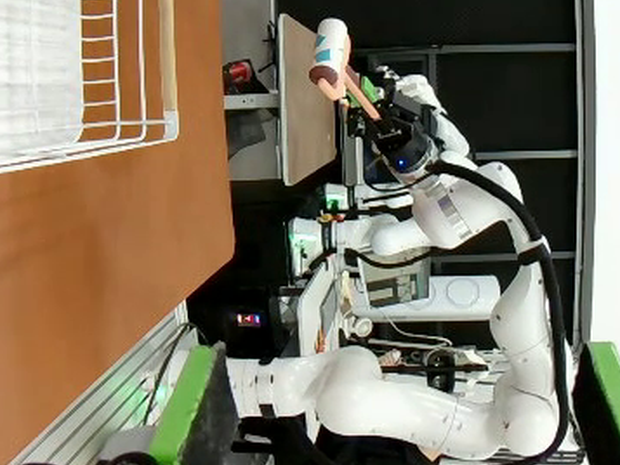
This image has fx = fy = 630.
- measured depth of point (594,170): 326cm
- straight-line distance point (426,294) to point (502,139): 102cm
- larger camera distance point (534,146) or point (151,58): Point (534,146)
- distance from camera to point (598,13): 301cm
